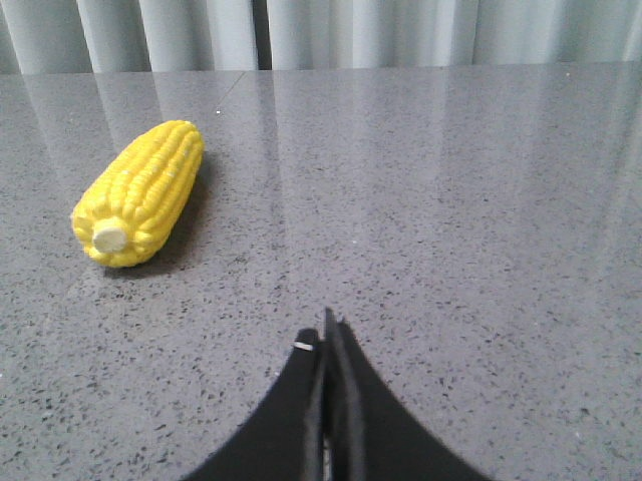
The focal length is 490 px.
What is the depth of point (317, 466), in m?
0.065
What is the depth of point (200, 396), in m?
0.196
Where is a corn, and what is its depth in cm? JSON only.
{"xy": [141, 191], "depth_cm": 26.0}
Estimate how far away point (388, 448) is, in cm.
6.8
